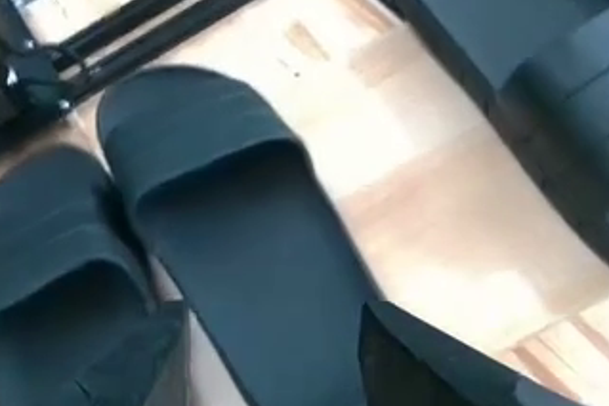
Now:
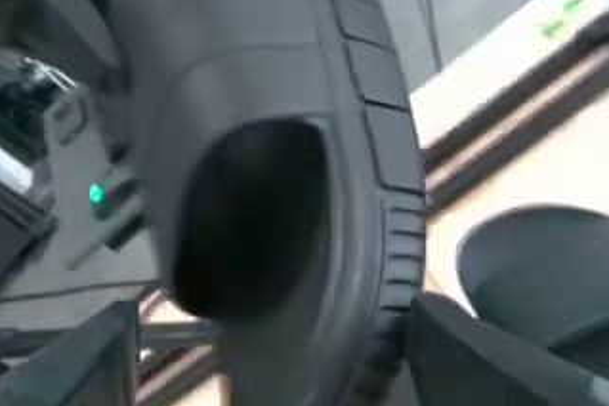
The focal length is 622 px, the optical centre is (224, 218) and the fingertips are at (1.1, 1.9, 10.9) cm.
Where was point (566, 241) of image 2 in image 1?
[189, 96]
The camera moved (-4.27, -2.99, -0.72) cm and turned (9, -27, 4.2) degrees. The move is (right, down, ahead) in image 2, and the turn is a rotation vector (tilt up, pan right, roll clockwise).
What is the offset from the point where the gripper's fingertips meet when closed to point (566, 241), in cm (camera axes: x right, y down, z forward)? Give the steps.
Match in image 1: (189, 96)
Lens distortion: small
With the camera's turn undone = (189, 96) rotated by (-9, 27, -4.2) degrees = (490, 182)
Disparity in x = 490 - 566 = -76 px
Pixels from centre = 490 - 224 = 266 px
Depth = (focal length * move right - pixels from centre * move ahead) / disparity = (622 * (-4.27) - 266 * (-0.72)) / (-76) = (-2655.94 - (-191.52)) / (-76) = -2464.42 / (-76) = 32.4 cm
Right of the camera = (x - centre x) * depth / focal length = (566 - 224) * 32.4 / 622 = 17.8 cm
Down from the camera = (y - centre y) * depth / focal length = (241 - 218) * 32.4 / 622 = 1.2 cm
Offset = (right, down, depth) - fingertips = (17.8, 1.2, 32.4) - (1.1, 1.9, 10.9) = (16.7, -0.7, 21.5) cm
Would the fingertips close on that exact spot? no
